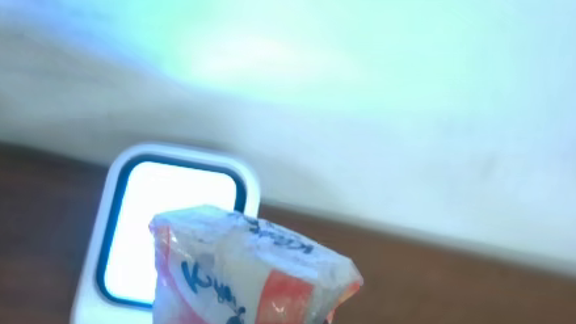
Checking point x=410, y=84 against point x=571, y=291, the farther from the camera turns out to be point x=571, y=291.
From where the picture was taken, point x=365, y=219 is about 34.9 cm away.
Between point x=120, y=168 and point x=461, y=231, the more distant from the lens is point x=461, y=231.
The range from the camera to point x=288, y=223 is 34.4 cm.
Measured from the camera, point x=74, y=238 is 30.8 cm away.
